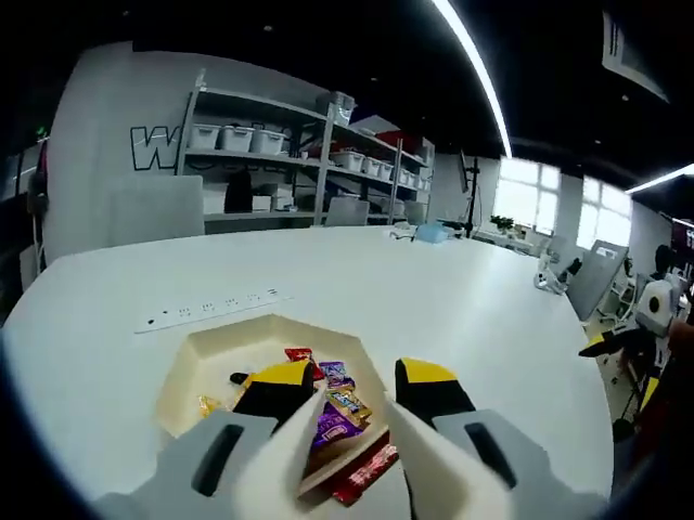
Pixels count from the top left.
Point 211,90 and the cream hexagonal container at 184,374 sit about 2032mm from each other.
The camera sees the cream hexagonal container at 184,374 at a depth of 152mm.
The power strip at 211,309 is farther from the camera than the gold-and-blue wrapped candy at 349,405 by 139mm.
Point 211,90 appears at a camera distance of 1180mm.
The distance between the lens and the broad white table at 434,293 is 484mm.
